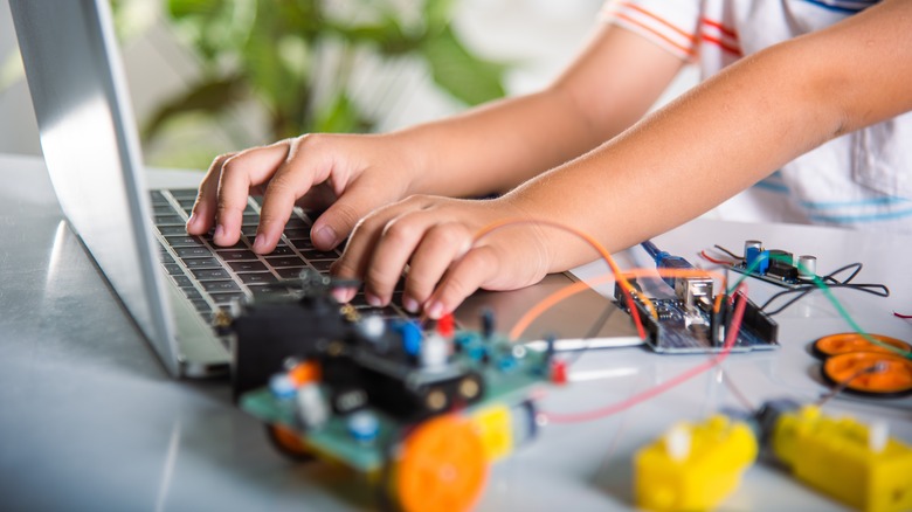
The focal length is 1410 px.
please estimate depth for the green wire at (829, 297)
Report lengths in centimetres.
68.1 cm.
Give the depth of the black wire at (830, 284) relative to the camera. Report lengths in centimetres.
70.7 cm.
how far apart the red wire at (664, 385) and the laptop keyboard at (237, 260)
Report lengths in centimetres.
24.4 cm.
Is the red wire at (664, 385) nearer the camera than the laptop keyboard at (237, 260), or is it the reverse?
The red wire.
